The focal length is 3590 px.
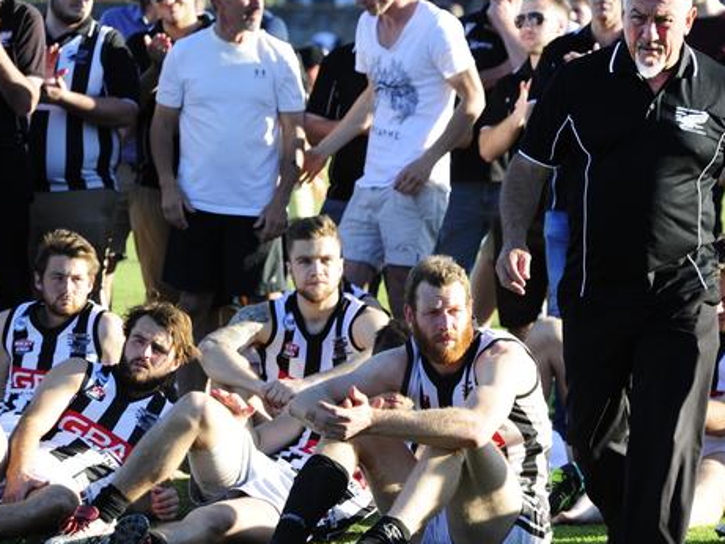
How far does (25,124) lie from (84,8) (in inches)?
39.7

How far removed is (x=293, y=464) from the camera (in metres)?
14.3

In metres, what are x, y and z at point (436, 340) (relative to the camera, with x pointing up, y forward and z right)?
(-0.23, 12.10, 0.25)

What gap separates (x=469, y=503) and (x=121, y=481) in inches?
66.5

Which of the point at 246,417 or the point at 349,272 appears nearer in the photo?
the point at 246,417

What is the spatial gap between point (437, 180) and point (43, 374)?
260 cm

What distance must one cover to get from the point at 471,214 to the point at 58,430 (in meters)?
4.64

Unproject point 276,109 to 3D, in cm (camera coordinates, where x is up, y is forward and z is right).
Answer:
(80, 1768, -43)

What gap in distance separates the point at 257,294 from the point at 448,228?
4.66 ft

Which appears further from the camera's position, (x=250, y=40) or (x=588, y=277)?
(x=250, y=40)

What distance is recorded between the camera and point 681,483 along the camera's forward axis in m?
10.9

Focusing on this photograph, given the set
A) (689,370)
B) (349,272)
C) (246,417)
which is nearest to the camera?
(689,370)

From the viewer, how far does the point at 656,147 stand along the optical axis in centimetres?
1064

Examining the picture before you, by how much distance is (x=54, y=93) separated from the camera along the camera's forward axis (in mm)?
17159

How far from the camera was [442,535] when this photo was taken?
12193 mm

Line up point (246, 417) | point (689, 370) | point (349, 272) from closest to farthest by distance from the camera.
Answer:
point (689, 370) → point (246, 417) → point (349, 272)

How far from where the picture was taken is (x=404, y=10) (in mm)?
17201

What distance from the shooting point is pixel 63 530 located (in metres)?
13.1

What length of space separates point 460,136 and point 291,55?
133 centimetres

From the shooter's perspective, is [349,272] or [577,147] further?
[349,272]

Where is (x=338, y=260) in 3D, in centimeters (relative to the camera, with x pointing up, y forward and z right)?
(5, 1484, -10)

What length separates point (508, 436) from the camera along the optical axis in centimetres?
1236

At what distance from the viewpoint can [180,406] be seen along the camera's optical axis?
510 inches
